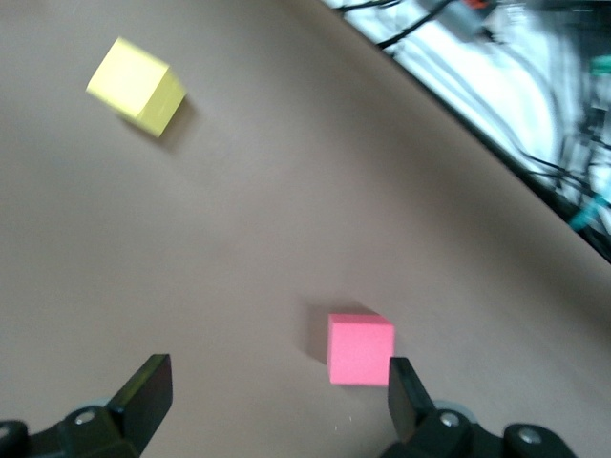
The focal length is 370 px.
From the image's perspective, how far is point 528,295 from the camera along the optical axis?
0.416 m

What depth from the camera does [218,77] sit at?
43.0cm

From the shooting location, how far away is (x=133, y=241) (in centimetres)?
41.6

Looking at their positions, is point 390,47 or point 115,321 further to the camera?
point 390,47

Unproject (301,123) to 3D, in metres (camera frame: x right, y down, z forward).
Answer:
(-0.008, -0.124, 0.427)

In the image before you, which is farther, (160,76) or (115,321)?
(115,321)

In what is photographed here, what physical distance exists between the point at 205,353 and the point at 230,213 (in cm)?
15.9

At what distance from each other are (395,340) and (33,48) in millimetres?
540

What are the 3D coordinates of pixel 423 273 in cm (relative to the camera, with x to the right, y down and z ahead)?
(13.0, 4.8, 41.7)

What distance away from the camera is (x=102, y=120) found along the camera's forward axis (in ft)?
1.395

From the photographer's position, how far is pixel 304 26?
17.13 inches

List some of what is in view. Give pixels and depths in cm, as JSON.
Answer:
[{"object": "yellow foam cube", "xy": [136, 85], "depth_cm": 37.2}]

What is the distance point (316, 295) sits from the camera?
1.358 ft

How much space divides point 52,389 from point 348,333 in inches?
13.13

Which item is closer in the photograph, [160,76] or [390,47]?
[160,76]

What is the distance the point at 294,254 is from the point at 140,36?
0.314m

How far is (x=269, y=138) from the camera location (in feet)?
1.396

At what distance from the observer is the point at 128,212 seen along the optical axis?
0.418m
